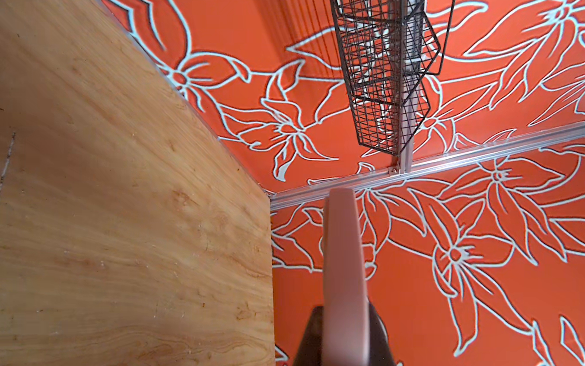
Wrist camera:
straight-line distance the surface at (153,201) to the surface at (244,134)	280 millimeters
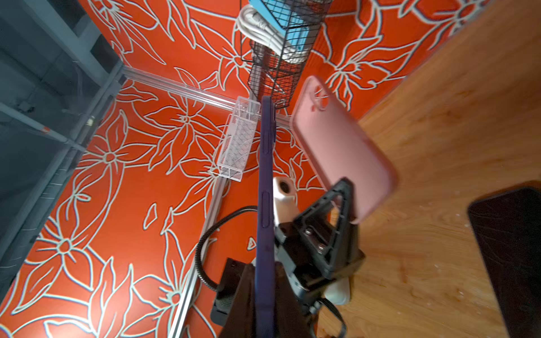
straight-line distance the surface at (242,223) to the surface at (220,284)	476 millimeters
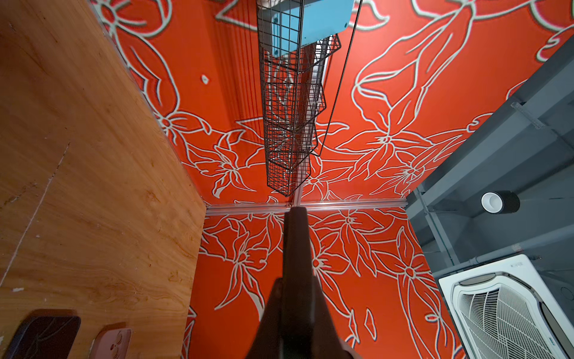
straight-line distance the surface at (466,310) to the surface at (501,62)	2227 millimeters
